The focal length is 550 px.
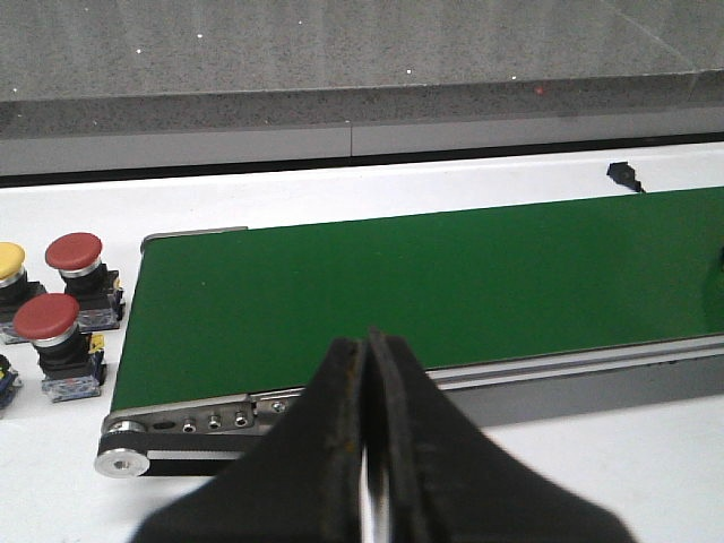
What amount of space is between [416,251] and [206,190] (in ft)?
0.90

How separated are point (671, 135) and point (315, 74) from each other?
0.43 meters

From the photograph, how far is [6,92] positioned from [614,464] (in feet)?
1.99

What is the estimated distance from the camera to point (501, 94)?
1.915ft

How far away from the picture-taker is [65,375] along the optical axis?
14.71 inches

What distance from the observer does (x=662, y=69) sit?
0.60 metres

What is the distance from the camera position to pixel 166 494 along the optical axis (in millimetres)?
343

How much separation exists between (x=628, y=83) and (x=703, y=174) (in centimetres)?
13.6

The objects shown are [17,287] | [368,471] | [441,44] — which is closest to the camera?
[368,471]

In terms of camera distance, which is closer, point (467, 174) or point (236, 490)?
point (236, 490)

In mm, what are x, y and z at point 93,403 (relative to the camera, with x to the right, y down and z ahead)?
(-188, 109, 390)

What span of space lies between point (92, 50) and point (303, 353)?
471 millimetres

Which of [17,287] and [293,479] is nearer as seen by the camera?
[293,479]

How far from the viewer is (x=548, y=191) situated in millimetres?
590

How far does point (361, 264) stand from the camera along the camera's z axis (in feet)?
1.32

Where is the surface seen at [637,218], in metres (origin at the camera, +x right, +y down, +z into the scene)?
(0.218, -0.022, 0.444)

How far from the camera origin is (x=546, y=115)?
610 mm

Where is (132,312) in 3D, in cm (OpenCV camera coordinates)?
(-15.1, 4.4, 36.6)

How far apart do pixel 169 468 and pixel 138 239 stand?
0.885 feet

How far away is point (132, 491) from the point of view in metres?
0.34

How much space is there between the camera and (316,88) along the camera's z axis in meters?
0.55

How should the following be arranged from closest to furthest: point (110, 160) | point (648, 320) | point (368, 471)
point (368, 471) → point (648, 320) → point (110, 160)
